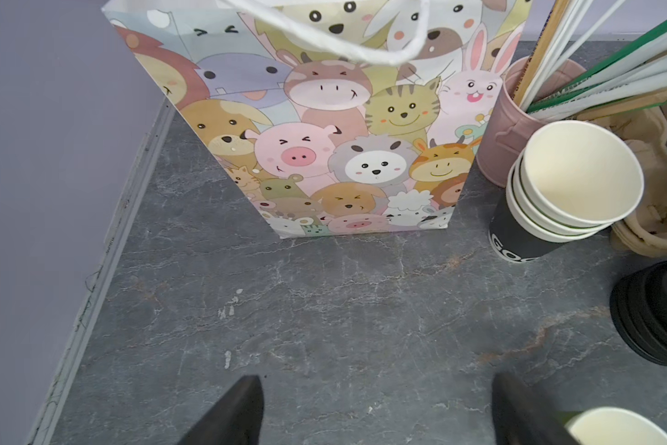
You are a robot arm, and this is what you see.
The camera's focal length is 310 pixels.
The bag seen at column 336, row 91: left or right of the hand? left
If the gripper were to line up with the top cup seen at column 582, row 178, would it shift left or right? right
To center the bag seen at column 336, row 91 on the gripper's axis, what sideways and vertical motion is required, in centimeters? left: 1.9, up: 6.8
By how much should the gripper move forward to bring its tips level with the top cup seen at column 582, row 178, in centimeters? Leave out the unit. 19.2
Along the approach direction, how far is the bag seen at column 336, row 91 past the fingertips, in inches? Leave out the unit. 5.8
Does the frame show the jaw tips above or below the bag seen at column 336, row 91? below
